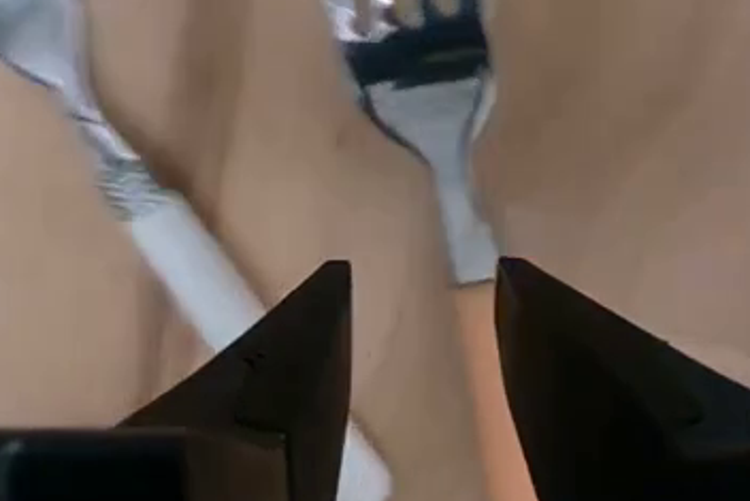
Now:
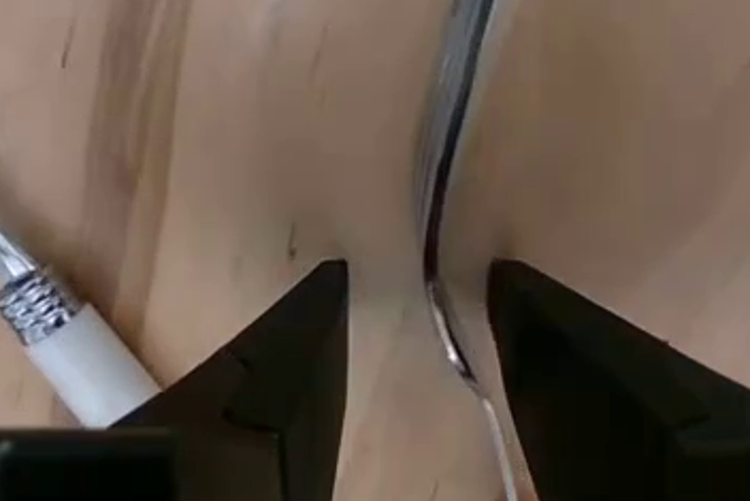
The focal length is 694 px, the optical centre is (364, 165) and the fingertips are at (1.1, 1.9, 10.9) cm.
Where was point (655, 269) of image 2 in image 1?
[638, 157]
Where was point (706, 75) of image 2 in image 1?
out of view
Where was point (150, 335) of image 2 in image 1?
[224, 214]
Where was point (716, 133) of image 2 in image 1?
[690, 28]
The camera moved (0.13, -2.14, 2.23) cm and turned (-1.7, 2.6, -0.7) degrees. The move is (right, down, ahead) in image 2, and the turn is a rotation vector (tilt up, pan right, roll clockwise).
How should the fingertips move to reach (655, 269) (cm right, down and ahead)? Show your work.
Same point in image 1: (638, 157)
Lens distortion: small
Without the rotation = (638, 157) rotated by (1.7, -2.6, 0.7) degrees = (603, 140)
Shift in y = 140 − 269 = -129 px
Pixels from centre = 140 − 165 = -25 px
Depth = (focal length × move down − pixels from centre × move ahead) ÷ shift = (694 × (-2.14) − (-25) × 2.23) ÷ (-129) = (-1485.16 − (-55.75)) ÷ (-129) = -1429.41 ÷ (-129) = 11.1 cm
Right of the camera = (x − centre x) × depth ÷ focal length = (655 − 364) × 11.1 ÷ 694 = 4.7 cm
Down from the camera = (y − centre y) × depth ÷ focal length = (269 − 165) × 11.1 ÷ 694 = 1.7 cm
From the fingertips = (right, down, depth) − fingertips = (4.7, 1.7, 11.1) − (1.1, 1.9, 10.9) = (3.6, -0.2, 0.2) cm
If I closed now, would that point be between the fingertips? maybe
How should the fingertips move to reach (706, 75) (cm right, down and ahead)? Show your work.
Same point in image 1: out of view, so can't triangulate
Estimated depth ≈ 9.4 cm
Right of the camera = (x − centre x) × depth ÷ focal length = (706 − 364) × 9.4 ÷ 694 = 4.6 cm
Down from the camera = (y − centre y) × depth ÷ focal length = (75 − 165) × 9.4 ÷ 694 = -1.2 cm
From the fingertips = (right, down, depth) − fingertips = (4.6, -1.2, 9.4) − (1.1, 1.9, 10.9) = (3.5, -3.1, -1.5) cm
If I closed now, would that point be between the fingertips? no
